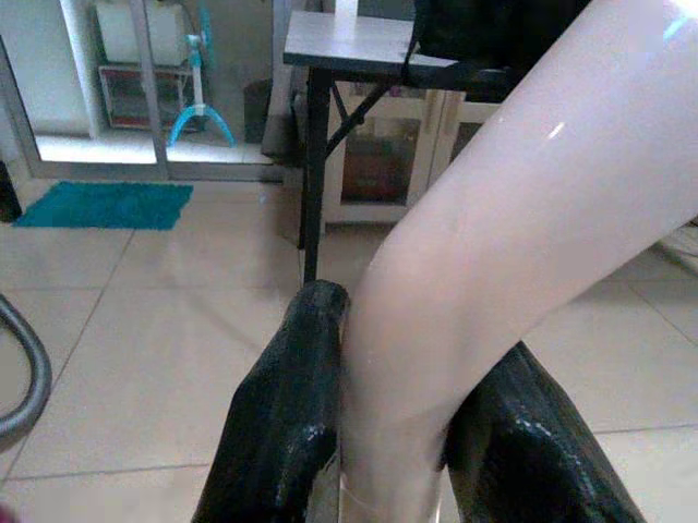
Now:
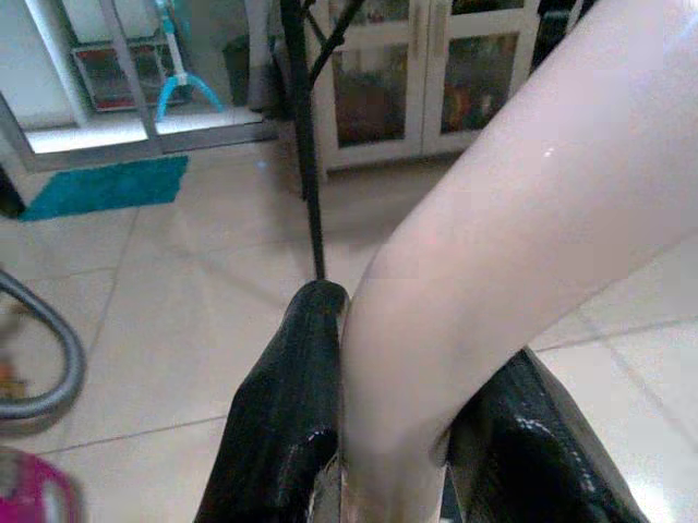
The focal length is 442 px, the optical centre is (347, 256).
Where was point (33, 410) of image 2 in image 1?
out of view
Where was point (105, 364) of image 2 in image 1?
[72, 391]
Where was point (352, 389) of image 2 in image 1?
moved
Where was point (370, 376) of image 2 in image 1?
moved
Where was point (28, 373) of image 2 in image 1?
out of view
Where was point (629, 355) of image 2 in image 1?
hidden
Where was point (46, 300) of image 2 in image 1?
[24, 313]
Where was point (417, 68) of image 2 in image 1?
[427, 142]
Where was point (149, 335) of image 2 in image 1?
[123, 366]
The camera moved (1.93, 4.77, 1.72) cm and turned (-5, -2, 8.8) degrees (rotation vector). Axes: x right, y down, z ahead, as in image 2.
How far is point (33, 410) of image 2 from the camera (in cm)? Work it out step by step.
Same point in image 1: out of view, so can't triangulate
Depth by eye ≈ 74.4 cm
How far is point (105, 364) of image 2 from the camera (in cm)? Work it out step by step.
Same point in image 1: (72, 391)
Lens distortion: small
Corrected for the turn = (72, 391) rotated by (5, 2, -8.8) degrees = (119, 385)
Disparity in y = 385 - 364 = 21 px
Pixels from centre = 385 - 256 = 129 px
Depth = (focal length · move down - pixels from centre · move ahead) / disparity = (442 · 4.77 - 129 · 1.72) / 21 = (2108.34 - 221.88) / 21 = 1886.46 / 21 = 89.8 cm
